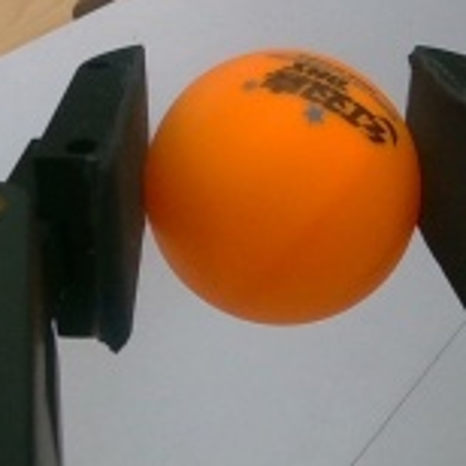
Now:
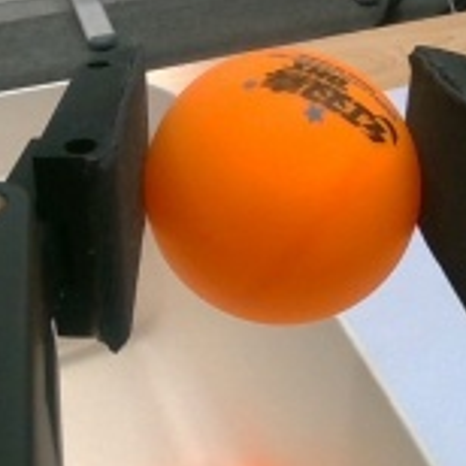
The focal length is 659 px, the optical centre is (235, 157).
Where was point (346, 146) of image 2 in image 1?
moved
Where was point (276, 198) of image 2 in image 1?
moved
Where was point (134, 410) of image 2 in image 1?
out of view
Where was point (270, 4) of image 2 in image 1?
out of view
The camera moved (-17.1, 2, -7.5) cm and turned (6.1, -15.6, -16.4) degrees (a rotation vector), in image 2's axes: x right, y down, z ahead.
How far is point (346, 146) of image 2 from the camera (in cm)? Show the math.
In image 1: it moved, so can't triangulate
Depth: about 9.7 cm
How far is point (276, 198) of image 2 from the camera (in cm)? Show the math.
In image 1: it moved, so can't triangulate
Depth: about 9.4 cm
